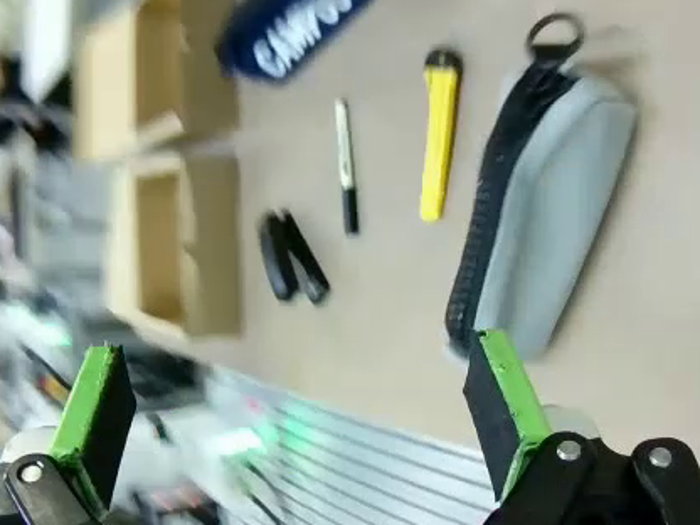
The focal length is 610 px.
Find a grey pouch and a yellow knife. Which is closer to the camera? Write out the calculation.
Grey pouch: at (547, 211), depth: about 36.1 cm
Yellow knife: at (440, 132), depth: about 50.3 cm
Depths: 36.1 < 50.3
Closer: grey pouch
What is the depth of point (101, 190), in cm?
427.8
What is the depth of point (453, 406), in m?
0.492
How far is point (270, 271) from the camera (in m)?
0.664
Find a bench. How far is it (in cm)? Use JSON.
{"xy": [699, 34], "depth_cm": 30.9}
